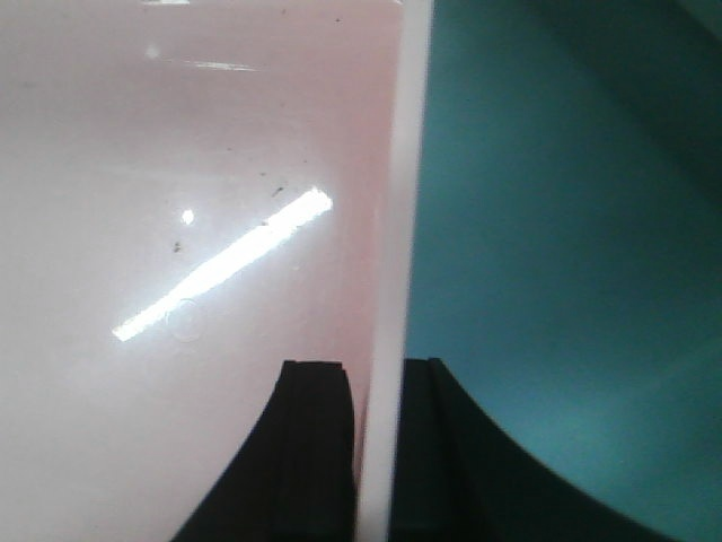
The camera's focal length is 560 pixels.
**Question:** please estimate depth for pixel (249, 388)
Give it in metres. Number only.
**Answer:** 0.180

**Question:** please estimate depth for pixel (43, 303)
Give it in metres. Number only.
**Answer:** 0.193

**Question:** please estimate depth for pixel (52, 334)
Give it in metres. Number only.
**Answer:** 0.192

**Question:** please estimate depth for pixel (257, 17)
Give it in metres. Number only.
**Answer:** 0.193

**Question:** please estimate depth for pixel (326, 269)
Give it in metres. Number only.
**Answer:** 0.183

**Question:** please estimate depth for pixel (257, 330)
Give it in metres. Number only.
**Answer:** 0.185

